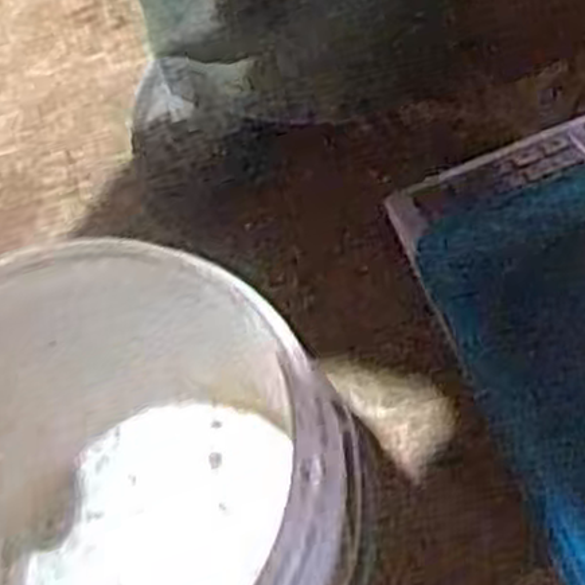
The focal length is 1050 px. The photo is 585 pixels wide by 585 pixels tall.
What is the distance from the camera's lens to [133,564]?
626 millimetres

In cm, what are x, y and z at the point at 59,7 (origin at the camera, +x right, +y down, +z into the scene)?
(-18.8, -23.3, 87.1)

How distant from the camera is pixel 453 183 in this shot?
66.8 cm

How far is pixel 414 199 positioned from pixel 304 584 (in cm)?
29.5

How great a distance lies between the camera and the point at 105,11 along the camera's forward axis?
859mm

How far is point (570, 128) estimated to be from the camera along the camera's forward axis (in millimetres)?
690

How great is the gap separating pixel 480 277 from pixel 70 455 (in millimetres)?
258

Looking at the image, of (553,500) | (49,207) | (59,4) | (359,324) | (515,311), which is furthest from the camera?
(59,4)

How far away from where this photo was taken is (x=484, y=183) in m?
0.660

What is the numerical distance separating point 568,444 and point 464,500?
0.129 m

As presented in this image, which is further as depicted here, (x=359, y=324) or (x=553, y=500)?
(x=359, y=324)

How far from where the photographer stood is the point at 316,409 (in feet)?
1.479

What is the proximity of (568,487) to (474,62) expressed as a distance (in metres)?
0.363

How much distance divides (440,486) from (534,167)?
0.207 m

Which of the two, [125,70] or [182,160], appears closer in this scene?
[182,160]

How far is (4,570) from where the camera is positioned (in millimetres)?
607

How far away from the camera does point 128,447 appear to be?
25.33 inches

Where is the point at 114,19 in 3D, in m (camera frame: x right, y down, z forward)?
(-0.142, -0.221, 0.856)

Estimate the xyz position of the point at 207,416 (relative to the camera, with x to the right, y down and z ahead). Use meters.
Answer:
(-0.047, 0.070, 0.641)

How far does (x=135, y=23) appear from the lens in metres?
0.860

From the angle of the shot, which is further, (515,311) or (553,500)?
(515,311)

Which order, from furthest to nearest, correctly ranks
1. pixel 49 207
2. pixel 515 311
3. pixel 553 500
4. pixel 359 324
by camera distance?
pixel 49 207, pixel 359 324, pixel 515 311, pixel 553 500

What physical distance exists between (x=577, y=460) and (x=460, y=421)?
0.145m
